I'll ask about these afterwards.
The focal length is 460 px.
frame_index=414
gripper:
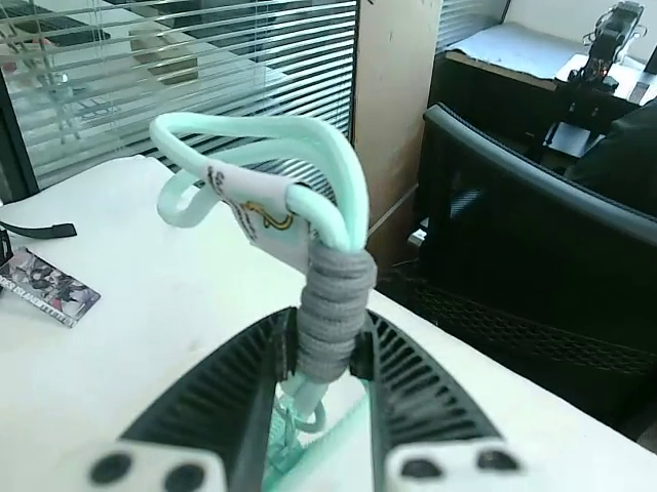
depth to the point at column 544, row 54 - 1514 mm
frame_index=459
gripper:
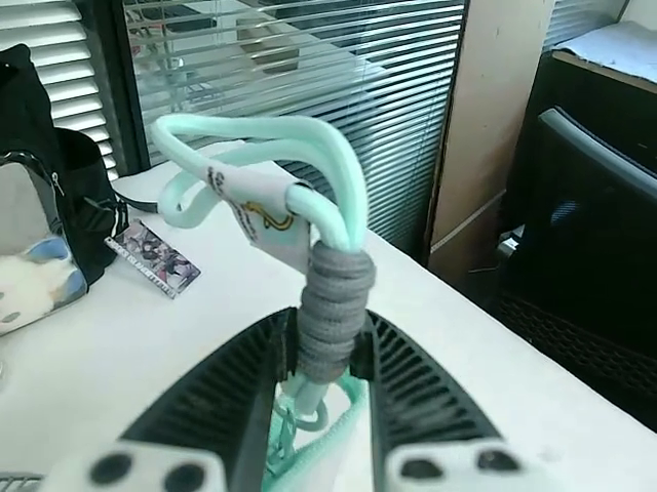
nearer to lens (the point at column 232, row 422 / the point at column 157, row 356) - the point at column 232, row 422
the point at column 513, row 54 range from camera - 1147 mm
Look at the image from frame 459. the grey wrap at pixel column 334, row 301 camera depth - 118 mm
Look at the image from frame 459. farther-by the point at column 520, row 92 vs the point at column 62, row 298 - 831 mm
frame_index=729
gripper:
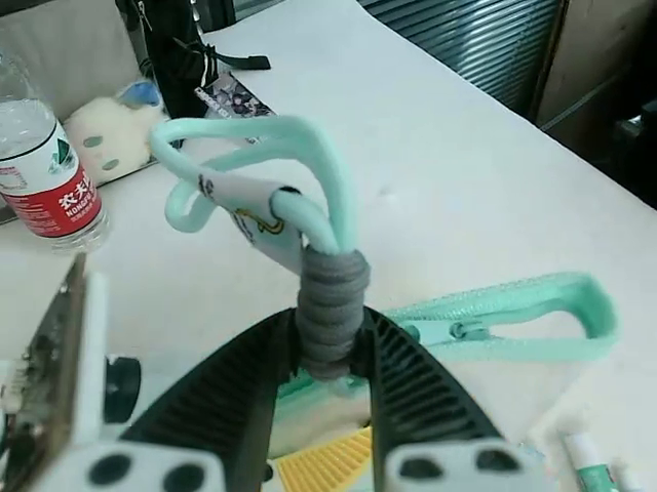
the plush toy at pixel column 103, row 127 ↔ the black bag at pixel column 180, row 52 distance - 103 mm
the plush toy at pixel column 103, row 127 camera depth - 432 mm
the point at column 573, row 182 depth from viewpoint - 480 mm
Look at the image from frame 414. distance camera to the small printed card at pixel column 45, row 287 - 496 mm
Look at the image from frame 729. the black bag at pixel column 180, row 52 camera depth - 454 mm
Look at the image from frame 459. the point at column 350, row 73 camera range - 901 mm
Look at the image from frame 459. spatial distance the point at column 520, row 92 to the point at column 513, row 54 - 178 mm
